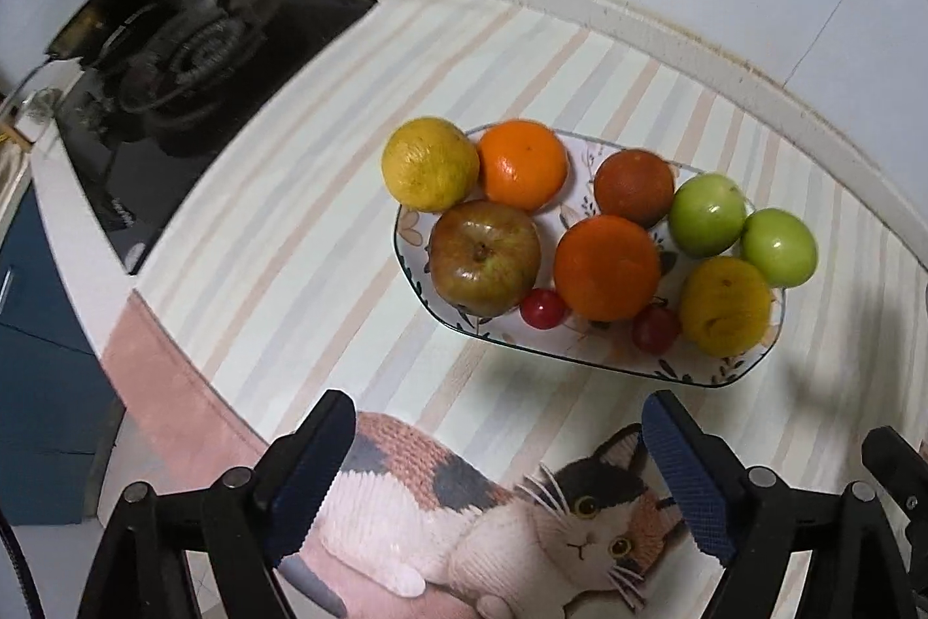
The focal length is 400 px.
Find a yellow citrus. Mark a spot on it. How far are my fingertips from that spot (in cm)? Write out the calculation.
Where the fingertips would meet: at (496, 386), depth ~ 13.1 cm
Yellow citrus: at (430, 164), depth ~ 20.5 cm
Forward = object depth - fingertip depth = 20.5 - 13.1 = 7.4 cm
Right of the fingertips ~ -3.5 cm
Down from the fingertips ~ -9.7 cm
Total distance = sqrt(forward**2 + right**2 + down**2) = sqrt(7.4**2 + (-3.5)**2 + (-9.7)**2) = 12.7 cm
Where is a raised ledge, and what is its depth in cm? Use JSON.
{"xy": [690, 46], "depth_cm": 30.2}
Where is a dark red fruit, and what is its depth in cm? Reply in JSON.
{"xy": [633, 186], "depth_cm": 22.7}
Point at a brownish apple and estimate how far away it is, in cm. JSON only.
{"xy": [484, 256], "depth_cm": 20.2}
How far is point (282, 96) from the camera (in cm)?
32.3
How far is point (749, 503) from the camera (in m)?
0.062
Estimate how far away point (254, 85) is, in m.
0.327
